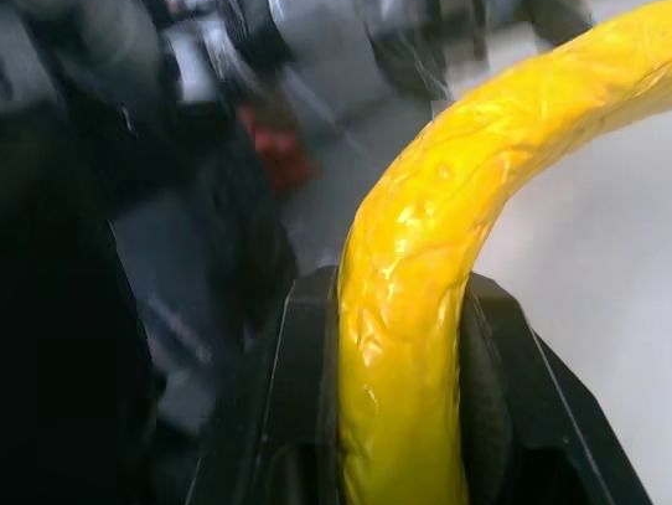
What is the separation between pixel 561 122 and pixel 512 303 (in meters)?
0.029

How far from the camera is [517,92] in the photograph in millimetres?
75

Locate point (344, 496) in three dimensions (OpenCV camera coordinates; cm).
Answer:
(0.1, 3.2, 6.5)

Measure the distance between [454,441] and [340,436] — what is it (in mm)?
15

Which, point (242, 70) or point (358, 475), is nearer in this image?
point (358, 475)

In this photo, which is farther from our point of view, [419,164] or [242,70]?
[242,70]

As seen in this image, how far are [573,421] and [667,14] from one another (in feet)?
0.226

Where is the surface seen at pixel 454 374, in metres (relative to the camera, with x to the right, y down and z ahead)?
(0.016, 0.017, 0.068)

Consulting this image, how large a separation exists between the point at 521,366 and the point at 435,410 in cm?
1.2

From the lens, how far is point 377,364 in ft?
0.210

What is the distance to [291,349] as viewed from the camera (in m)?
0.066

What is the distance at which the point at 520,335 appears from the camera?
0.066 metres

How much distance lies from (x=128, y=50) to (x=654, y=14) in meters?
0.308

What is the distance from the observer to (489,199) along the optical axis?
7.0 cm

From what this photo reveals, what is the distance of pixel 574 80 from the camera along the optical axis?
0.245 ft

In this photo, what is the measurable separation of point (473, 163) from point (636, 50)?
0.035 meters

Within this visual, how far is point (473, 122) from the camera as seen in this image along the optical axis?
0.074 metres

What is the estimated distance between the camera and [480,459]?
0.206 feet

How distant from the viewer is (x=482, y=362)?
0.064 metres

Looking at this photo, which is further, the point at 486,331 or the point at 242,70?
the point at 242,70

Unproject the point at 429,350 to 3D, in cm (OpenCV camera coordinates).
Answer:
(1.2, 1.3, 6.5)
